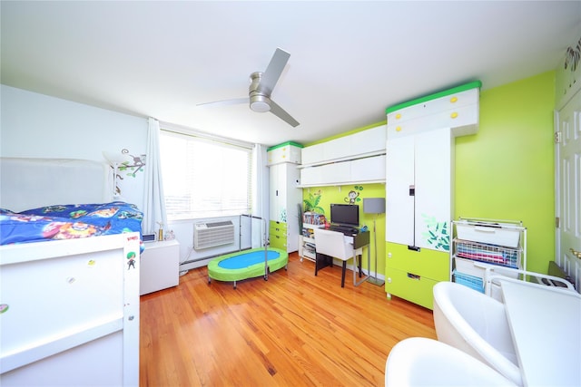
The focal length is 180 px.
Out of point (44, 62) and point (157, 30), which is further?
point (44, 62)

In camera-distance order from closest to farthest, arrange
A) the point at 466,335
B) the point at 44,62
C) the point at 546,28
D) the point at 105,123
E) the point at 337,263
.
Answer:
the point at 466,335, the point at 546,28, the point at 44,62, the point at 105,123, the point at 337,263

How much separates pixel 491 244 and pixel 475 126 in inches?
45.8

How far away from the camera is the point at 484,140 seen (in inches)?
77.6

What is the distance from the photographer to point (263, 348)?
1553 mm

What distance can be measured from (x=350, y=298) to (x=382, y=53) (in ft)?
8.49

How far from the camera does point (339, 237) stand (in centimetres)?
251

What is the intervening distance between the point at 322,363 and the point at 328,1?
249 centimetres

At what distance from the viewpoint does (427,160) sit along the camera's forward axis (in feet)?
6.53

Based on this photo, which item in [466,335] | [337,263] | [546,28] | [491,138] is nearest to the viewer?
[466,335]

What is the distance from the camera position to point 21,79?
1791 millimetres

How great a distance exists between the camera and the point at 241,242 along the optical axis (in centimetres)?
369

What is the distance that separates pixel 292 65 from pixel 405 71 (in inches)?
41.0

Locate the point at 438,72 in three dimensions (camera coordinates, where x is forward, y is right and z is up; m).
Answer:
(1.69, 1.38, 1.13)

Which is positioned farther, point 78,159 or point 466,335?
point 78,159

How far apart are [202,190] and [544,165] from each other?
14.1 feet

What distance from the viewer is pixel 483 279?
167cm

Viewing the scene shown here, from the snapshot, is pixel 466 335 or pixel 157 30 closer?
pixel 466 335

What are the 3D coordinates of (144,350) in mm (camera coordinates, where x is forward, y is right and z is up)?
(1521, -1227, -1323)

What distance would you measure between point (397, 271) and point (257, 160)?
10.0 feet

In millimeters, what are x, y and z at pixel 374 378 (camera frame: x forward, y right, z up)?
(1289, 600, -1323)

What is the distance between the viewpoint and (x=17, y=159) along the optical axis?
1777mm

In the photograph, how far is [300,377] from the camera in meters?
1.31
